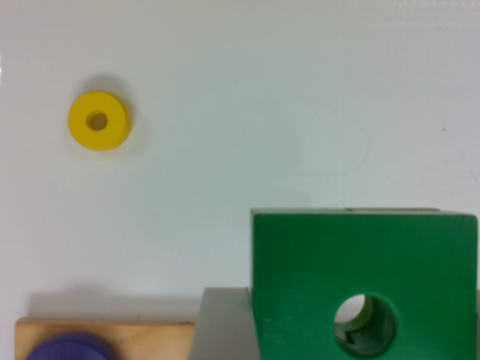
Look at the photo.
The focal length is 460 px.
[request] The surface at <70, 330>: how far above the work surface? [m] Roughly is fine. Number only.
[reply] 0.02
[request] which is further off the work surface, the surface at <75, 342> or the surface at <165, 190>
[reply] surface at <75, 342>
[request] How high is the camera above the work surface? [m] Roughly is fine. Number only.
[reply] 0.38
